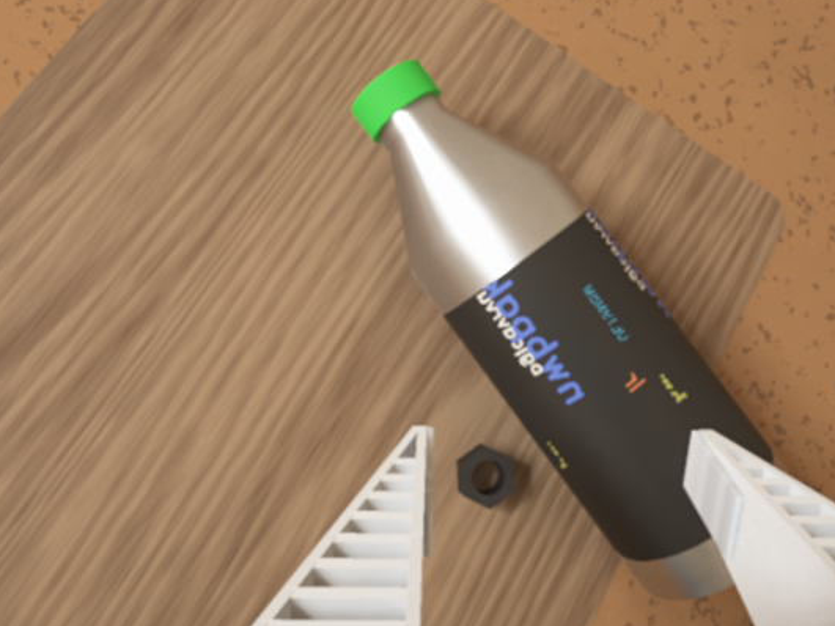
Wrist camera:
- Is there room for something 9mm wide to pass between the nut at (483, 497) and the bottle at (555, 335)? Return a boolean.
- true
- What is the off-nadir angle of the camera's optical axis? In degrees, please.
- 9 deg
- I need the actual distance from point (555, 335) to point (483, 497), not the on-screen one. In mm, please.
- 76mm
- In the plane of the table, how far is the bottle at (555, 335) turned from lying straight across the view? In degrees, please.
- 53 deg
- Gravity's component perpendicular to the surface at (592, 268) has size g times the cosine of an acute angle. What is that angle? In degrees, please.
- 16 deg
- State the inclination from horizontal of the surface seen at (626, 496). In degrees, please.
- 48 deg
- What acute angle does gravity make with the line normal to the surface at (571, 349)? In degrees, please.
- 23 deg
